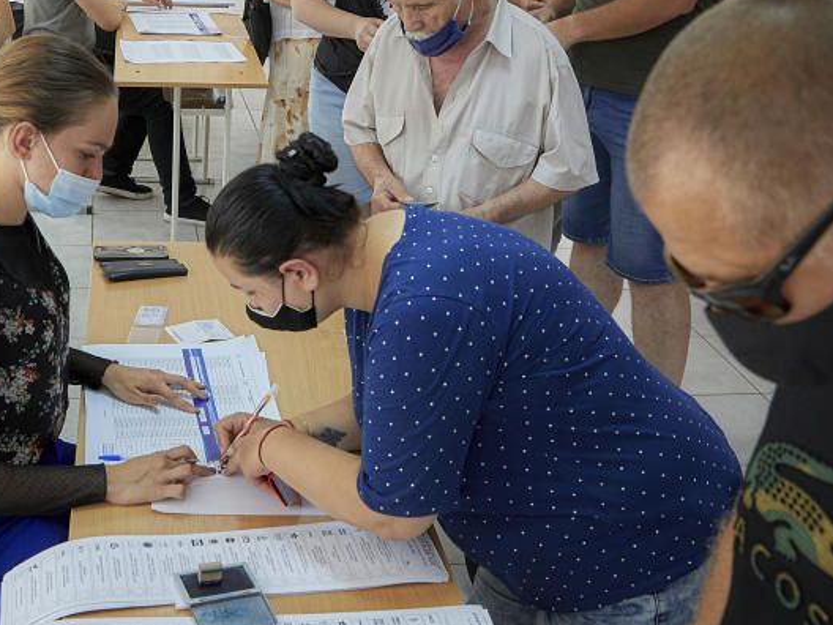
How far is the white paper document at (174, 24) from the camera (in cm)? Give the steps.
Endpoints: (131, 21), (216, 24)
Real size ≈ 36.4 cm
Size in pixels = √((216 - 131)² + (24 - 21)²) = 85 px
Focal length ≈ 1130 px
Depth = focal length × real size / size in pixels = 1130 × 36.4 / 85 = 483.9 cm
